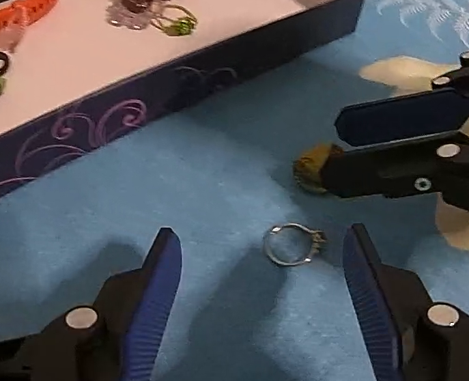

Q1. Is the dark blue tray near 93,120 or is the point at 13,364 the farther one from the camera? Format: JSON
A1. {"result": "dark blue tray near 93,120"}

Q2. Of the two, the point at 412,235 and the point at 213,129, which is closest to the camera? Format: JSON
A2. {"result": "point at 412,235"}

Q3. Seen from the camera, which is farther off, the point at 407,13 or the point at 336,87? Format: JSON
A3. {"result": "point at 407,13"}

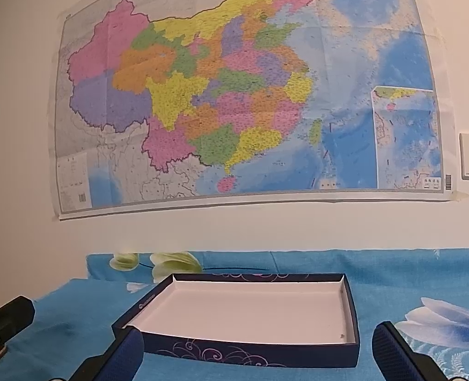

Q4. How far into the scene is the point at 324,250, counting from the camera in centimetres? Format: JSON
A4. {"result_cm": 48.6}

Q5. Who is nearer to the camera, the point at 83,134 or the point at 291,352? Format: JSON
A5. {"result": "point at 291,352"}

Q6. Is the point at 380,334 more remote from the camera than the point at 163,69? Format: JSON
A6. {"result": false}

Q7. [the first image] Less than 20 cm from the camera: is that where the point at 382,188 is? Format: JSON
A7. {"result": true}

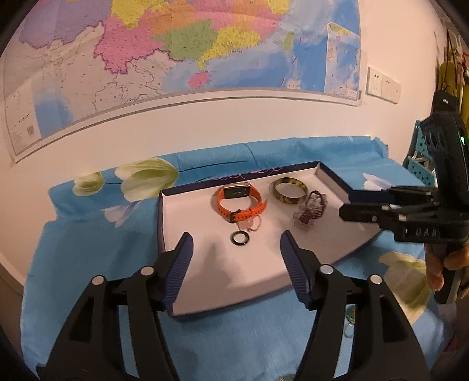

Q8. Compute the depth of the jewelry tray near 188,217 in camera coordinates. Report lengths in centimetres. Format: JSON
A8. {"result_cm": 25.1}

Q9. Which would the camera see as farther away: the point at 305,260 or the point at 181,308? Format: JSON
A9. {"result": "point at 181,308"}

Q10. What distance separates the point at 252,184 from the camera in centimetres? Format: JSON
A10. {"result_cm": 30.0}

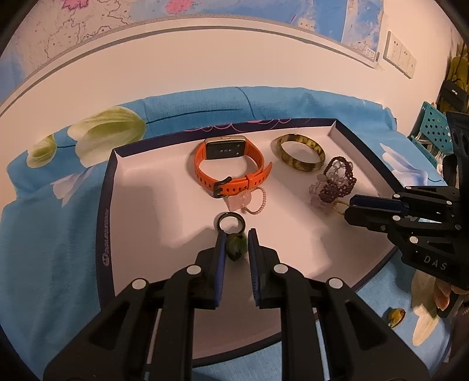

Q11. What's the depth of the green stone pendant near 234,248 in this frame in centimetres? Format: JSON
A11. {"result_cm": 12.3}

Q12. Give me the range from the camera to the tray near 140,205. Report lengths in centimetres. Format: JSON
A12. {"result_cm": 14.3}

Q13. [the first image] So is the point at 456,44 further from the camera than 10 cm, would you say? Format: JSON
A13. {"result": true}

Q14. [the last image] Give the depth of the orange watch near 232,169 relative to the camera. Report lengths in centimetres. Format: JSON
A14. {"result_cm": 17.8}

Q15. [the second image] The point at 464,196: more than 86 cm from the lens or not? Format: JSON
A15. {"result": false}

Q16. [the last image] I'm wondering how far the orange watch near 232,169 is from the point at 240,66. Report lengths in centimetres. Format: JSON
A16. {"result_cm": 16.0}

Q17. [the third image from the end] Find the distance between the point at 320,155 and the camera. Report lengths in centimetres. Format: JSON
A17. {"result_cm": 48.2}

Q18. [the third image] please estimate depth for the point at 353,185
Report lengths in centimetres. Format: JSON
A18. {"result_cm": 31.2}

